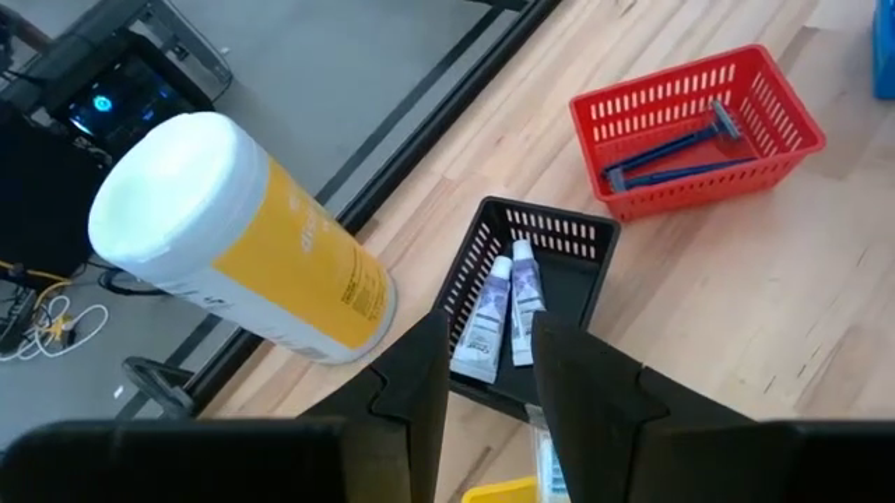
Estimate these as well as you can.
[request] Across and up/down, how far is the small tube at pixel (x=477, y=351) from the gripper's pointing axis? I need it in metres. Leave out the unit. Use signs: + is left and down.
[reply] [-0.010, 0.137]
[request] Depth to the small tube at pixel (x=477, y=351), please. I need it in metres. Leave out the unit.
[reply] 0.356
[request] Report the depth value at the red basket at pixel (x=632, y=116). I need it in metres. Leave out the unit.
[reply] 0.401
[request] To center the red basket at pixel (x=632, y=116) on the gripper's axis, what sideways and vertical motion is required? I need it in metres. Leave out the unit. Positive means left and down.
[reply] [-0.150, -0.035]
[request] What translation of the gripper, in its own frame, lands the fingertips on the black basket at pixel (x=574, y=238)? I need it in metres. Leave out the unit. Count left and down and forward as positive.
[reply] [-0.086, 0.054, 0.246]
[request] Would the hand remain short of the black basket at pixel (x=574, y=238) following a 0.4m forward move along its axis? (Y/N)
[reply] N
